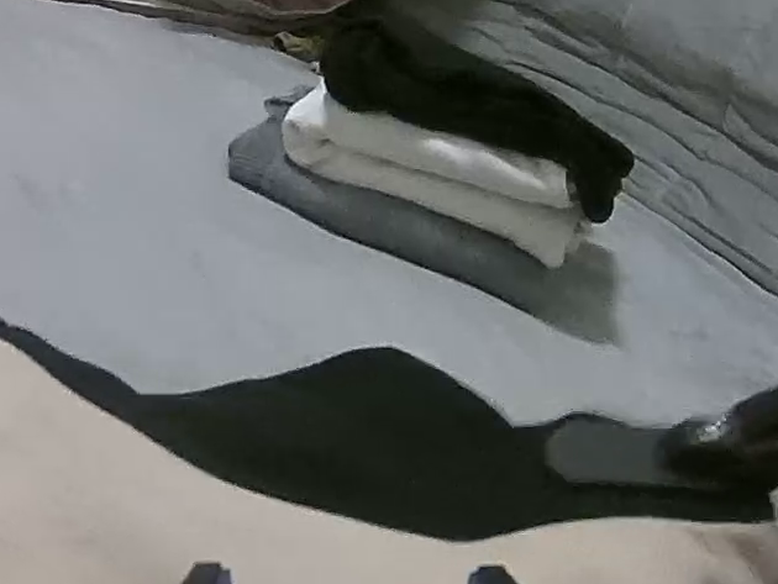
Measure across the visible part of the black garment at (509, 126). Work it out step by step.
Actual span ≈ 17.5 cm
Endpoints: (328, 42), (622, 179)
Span in pixels = √((622 - 328)² + (179 - 42)²) = 324 px
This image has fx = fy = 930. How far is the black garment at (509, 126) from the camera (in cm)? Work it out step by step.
Distance from the camera = focal length × actual span / span in pixels = 930 × 17.5 / 324 = 50.2 cm
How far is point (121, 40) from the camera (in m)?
0.76
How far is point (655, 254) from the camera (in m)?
0.68
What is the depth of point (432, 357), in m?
0.40
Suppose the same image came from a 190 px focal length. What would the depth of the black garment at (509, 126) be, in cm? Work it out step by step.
Distance from the camera = focal length × actual span / span in pixels = 190 × 17.5 / 324 = 10.3 cm
